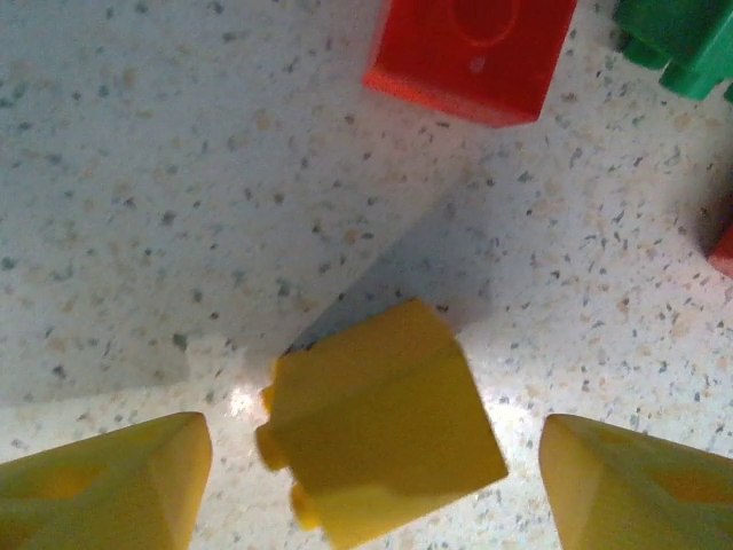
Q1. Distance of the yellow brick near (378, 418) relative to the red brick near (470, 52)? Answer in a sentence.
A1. It comes to 2.7 inches.

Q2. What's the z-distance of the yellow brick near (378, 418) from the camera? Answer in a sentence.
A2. The depth is 3.4 inches.

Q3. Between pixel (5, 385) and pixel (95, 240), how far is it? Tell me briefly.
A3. roughly 1.6 inches

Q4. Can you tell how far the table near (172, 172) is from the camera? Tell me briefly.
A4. 3.7 inches from the camera.

